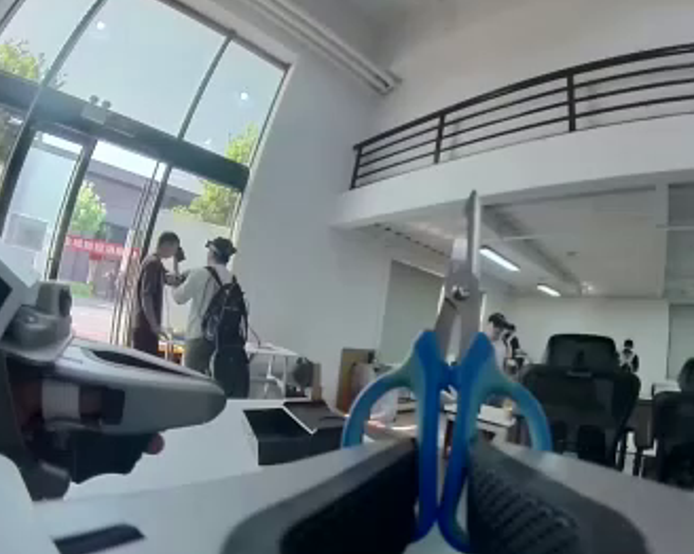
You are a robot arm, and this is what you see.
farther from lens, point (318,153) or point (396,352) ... point (396,352)
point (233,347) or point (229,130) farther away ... point (229,130)
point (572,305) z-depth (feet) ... 16.5
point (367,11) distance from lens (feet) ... 13.7
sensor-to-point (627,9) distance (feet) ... 5.4
